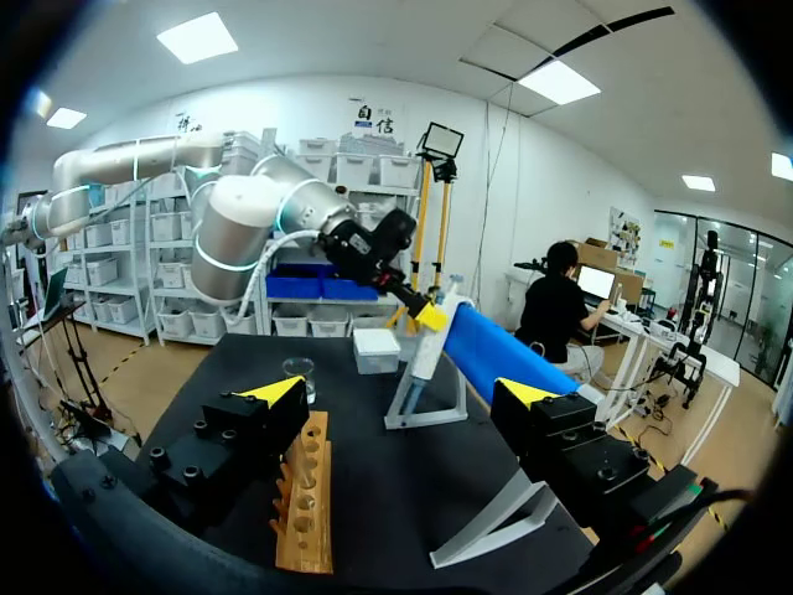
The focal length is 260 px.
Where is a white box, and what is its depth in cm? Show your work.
Pixel: (376, 346)
Edges: (354, 351), (399, 351)
Apparent size = 399 - 354 = 45 px
True size ≈ 10.7 cm
Distance = focal length × true size / apparent size = 260 × 10.7 / 45 = 61.8 cm
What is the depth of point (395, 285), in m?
0.320
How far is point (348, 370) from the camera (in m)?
0.630
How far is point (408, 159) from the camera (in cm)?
174.2
